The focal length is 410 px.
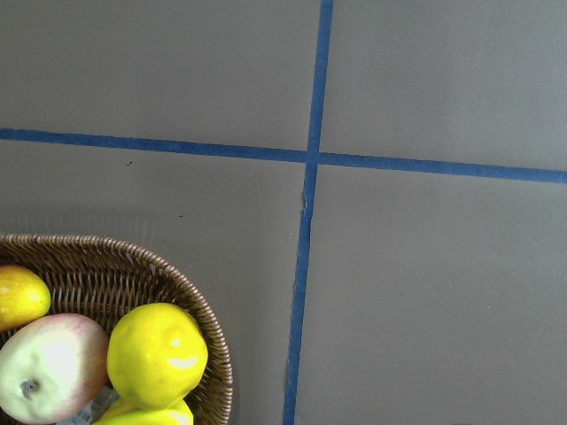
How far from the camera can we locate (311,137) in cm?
34.9

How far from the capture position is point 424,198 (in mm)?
344

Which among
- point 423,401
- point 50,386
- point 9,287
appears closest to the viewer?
point 50,386

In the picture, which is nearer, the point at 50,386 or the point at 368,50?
the point at 50,386

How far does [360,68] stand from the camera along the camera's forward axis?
343mm

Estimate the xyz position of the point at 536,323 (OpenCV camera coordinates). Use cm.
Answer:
(21.2, 9.5, 34.3)

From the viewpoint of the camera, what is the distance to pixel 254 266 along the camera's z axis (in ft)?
1.17

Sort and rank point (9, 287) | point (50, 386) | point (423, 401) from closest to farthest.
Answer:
point (50, 386), point (9, 287), point (423, 401)

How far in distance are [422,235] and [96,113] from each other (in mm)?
302

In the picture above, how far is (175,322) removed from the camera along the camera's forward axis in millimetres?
311

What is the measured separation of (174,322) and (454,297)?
0.754 feet

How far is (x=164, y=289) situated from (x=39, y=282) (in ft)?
0.33

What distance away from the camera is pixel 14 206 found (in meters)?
0.37

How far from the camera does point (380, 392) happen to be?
14.00 inches

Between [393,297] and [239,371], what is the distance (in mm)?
150

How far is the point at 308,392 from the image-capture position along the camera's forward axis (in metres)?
0.36

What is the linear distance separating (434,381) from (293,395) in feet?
0.40

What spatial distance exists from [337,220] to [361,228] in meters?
0.02

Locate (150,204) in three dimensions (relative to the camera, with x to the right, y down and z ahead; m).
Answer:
(-0.119, -0.006, 0.362)

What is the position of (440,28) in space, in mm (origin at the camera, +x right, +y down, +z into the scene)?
(128, -150, 337)

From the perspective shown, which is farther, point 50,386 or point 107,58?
point 107,58

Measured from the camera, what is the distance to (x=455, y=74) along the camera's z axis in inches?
13.28
